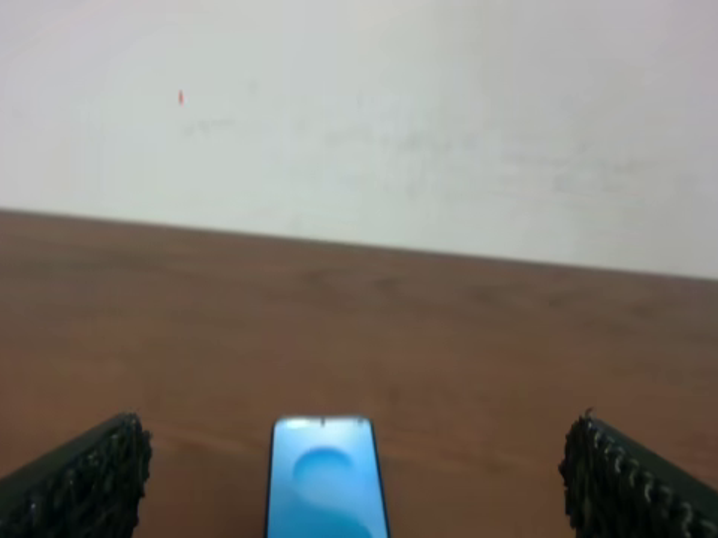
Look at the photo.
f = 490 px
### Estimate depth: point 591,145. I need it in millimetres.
592 mm

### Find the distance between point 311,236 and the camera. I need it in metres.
0.663 m

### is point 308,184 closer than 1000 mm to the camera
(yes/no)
yes

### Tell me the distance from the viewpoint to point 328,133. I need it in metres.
0.594 m

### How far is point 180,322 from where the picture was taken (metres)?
0.475 m

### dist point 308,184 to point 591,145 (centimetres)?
35.4 cm

